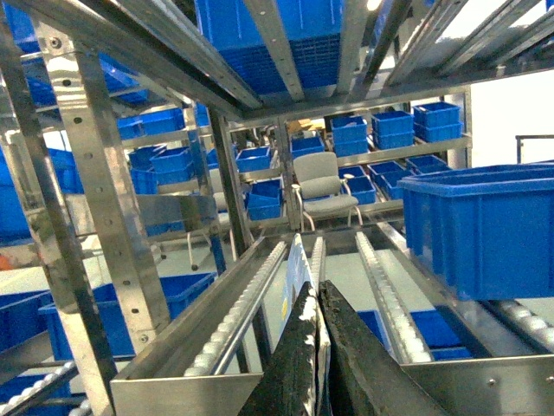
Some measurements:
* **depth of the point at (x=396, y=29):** 72.0 centimeters.
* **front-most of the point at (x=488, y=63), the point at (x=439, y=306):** The point at (x=439, y=306).
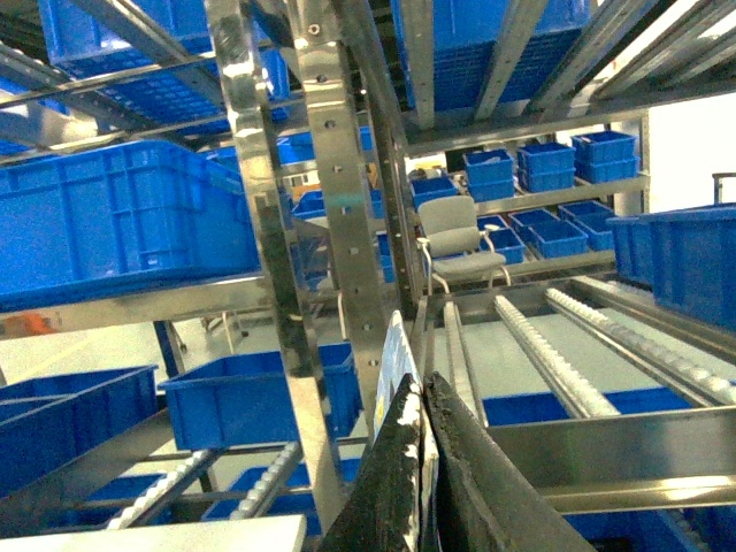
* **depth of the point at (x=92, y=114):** 90.9 centimeters.
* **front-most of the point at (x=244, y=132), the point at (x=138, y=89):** The point at (x=244, y=132).
